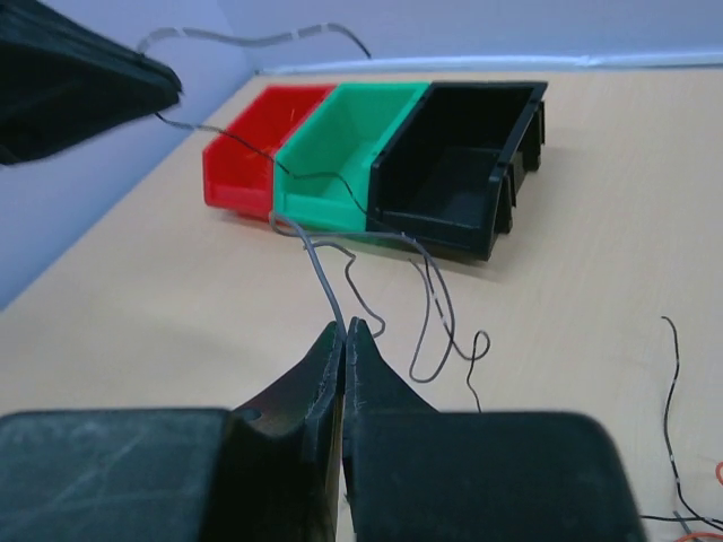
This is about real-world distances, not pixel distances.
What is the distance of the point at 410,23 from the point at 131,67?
1.842 ft

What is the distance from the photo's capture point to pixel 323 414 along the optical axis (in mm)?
72

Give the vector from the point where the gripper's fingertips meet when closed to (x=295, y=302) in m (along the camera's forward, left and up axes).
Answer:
(0.287, 0.061, -0.008)

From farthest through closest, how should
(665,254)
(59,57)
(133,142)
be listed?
(133,142) > (665,254) > (59,57)

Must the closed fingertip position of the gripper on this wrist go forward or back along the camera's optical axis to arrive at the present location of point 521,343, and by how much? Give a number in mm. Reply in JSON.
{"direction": "forward", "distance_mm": 188}

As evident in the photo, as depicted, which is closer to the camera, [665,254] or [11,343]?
[665,254]

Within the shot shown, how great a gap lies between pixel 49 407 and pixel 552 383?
478mm

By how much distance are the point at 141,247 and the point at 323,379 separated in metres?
0.57

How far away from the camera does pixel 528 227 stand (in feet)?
1.33

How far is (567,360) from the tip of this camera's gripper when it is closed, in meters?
0.23

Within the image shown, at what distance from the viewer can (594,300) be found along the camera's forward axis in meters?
0.34

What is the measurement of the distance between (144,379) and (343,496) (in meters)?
0.44

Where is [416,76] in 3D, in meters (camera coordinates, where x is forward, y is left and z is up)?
(0.659, -0.078, 0.294)

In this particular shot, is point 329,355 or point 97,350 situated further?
point 97,350

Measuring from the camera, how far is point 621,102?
47.8 cm

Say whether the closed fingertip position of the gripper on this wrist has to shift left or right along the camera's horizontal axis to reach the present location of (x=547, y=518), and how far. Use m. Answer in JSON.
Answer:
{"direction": "right", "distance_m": 0.017}

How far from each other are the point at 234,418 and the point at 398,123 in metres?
0.43

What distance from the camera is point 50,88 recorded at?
18.3 centimetres

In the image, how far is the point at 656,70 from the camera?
510 millimetres

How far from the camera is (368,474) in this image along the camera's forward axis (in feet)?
0.10

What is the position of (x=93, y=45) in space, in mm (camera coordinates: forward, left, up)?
(183, 112, 95)

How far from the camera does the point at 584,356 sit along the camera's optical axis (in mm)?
316

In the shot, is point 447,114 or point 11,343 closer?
point 447,114

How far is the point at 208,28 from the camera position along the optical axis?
800mm

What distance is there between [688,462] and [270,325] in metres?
0.33

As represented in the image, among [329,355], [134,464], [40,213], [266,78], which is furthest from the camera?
[266,78]

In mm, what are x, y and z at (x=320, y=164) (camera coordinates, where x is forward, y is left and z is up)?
(514, 50, 127)
